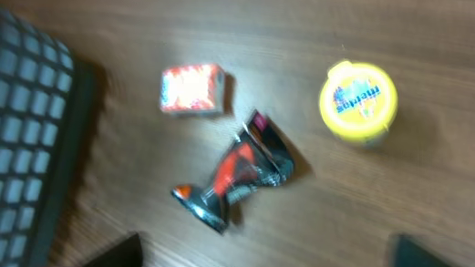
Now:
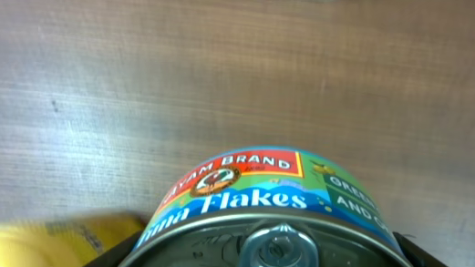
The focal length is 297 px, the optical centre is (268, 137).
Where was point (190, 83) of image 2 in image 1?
[422, 24]
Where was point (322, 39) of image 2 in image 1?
out of view
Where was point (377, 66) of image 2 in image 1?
out of view
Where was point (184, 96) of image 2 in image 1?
[418, 32]
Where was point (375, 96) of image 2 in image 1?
out of view
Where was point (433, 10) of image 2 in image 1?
out of view
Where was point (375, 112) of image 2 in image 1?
out of view
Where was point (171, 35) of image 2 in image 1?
out of view
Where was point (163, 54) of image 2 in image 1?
[406, 5]
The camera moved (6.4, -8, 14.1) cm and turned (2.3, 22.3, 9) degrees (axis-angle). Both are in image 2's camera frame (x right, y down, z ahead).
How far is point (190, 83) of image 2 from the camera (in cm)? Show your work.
Same point in image 1: (422, 24)
Lens distortion: small
With the camera's turn undone = (422, 24) rotated by (-2.3, -22.3, -9) degrees = (278, 36)
Parallax in x = 278 - 190 = 88 px
Pixels from centre = 278 - 268 = 10 px
Depth = (focal length * move right - pixels from centre * move ahead) / parallax = (297 * 6.4 - 10 * 14.1) / 88 = (1900.8 - 141) / 88 = 1759.8 / 88 = 20.0 cm
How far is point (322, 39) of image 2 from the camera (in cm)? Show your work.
Same point in image 1: out of view, so can't triangulate
Depth by eye ≈ 20.1 cm
